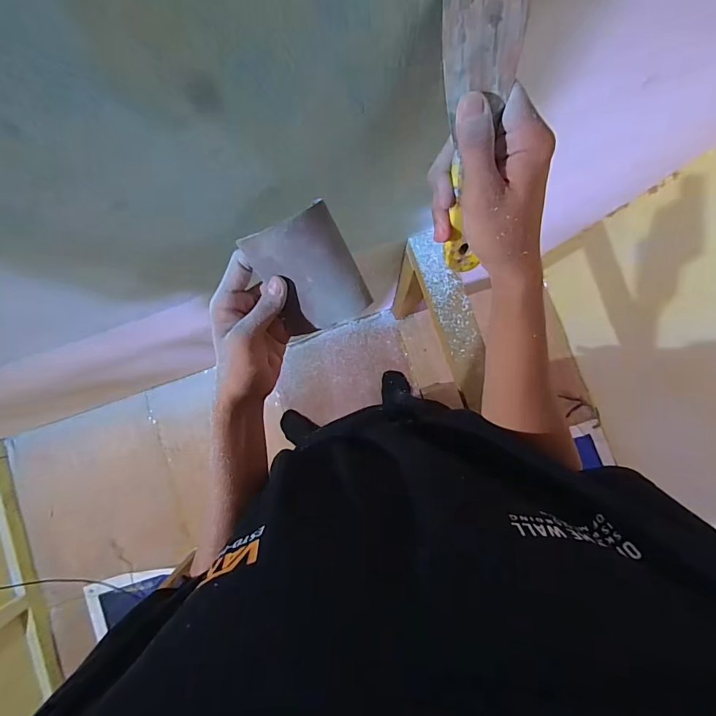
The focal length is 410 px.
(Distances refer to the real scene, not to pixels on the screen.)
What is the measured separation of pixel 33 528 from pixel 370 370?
4.881 feet

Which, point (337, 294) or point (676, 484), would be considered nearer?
point (337, 294)

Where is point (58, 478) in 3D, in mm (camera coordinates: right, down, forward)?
(-1203, 486, 1646)

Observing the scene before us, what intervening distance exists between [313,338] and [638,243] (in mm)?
1081

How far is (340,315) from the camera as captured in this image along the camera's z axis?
14.83 inches

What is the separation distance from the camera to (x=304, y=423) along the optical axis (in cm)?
163.2

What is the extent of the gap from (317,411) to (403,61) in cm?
142.9

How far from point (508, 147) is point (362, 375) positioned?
4.457 ft

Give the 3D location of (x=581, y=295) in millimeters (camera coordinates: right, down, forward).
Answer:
(793, -222, 1454)

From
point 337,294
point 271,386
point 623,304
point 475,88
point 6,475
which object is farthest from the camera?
point 6,475

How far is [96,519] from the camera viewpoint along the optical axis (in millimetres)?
1722

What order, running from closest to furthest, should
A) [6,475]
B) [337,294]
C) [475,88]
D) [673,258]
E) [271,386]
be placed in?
1. [475,88]
2. [337,294]
3. [271,386]
4. [673,258]
5. [6,475]

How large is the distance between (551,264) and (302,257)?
4.567ft

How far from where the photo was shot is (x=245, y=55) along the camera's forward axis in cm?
22.5

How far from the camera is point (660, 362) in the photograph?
1133 mm

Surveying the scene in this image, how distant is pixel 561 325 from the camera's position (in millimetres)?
1563

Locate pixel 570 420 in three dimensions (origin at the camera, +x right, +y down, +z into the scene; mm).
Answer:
(820, 241, 1577)

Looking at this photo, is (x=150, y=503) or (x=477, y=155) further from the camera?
(x=150, y=503)

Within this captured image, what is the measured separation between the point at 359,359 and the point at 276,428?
430 mm

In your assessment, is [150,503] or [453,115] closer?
[453,115]

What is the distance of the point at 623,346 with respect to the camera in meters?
1.25

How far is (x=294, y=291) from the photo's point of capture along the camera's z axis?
36.1 cm

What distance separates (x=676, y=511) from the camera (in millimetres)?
334
